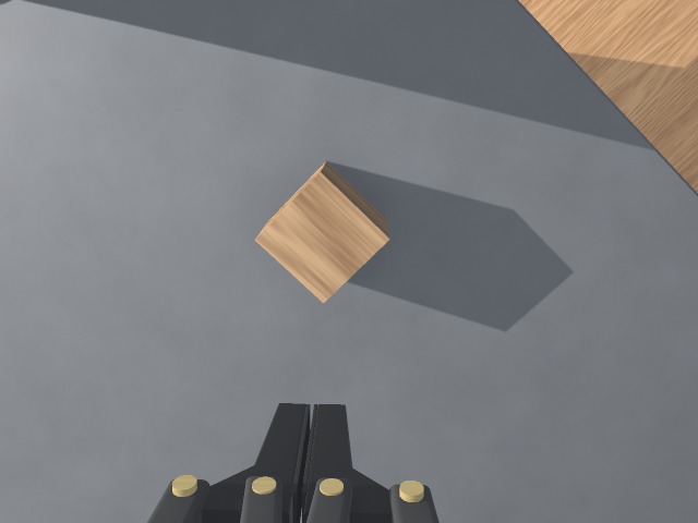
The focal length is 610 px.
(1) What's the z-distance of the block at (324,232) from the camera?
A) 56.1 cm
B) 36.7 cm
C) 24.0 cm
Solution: B
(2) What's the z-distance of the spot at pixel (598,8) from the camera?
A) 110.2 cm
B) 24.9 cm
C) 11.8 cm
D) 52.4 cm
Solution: A
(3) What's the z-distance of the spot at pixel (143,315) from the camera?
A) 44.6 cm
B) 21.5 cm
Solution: A
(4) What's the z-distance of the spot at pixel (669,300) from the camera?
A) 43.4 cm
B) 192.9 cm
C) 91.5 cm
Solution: A
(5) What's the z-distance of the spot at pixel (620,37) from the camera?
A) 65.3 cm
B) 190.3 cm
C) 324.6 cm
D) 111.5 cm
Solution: D
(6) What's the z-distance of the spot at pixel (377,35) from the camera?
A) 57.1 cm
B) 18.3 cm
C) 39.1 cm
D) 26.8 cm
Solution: C
